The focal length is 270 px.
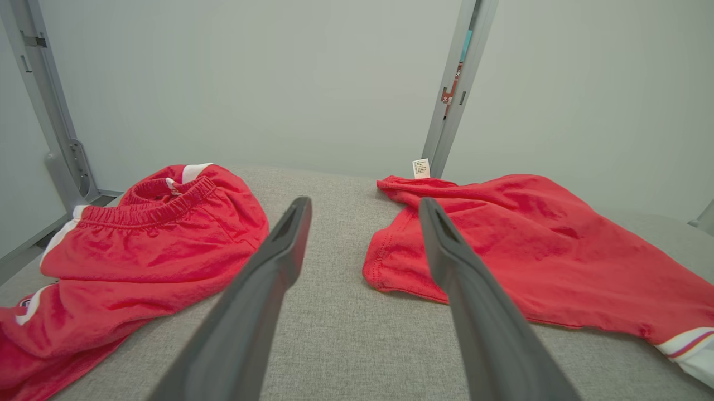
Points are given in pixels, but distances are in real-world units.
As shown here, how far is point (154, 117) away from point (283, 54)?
39.2cm

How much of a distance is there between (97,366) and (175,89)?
69.1 centimetres

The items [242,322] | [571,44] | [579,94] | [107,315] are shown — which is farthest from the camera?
[579,94]

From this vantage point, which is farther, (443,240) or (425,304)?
(425,304)

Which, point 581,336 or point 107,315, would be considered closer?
point 107,315

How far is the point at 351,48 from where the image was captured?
0.638 meters

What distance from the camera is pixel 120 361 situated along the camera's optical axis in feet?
0.579

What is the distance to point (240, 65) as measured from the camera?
2.144ft

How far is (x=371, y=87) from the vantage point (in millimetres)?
679

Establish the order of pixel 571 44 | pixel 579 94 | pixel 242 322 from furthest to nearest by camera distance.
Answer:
pixel 579 94 → pixel 571 44 → pixel 242 322

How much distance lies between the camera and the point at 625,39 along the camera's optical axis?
620 millimetres

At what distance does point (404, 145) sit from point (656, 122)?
70.7 centimetres

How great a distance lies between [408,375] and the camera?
0.638 ft

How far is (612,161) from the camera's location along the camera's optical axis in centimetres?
77.3

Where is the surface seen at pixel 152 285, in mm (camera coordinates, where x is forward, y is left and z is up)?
(204, 156, -72)

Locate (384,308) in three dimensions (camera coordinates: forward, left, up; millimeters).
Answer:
(238, -24, -103)

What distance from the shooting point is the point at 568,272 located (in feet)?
0.970

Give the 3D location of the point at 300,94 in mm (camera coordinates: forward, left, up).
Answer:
(686, 139, 245)

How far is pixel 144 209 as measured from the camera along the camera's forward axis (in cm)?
27.6

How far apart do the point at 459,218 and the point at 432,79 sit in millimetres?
483

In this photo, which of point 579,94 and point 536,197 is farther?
point 579,94

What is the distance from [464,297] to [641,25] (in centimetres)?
94.4

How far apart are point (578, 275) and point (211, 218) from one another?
1.307 ft
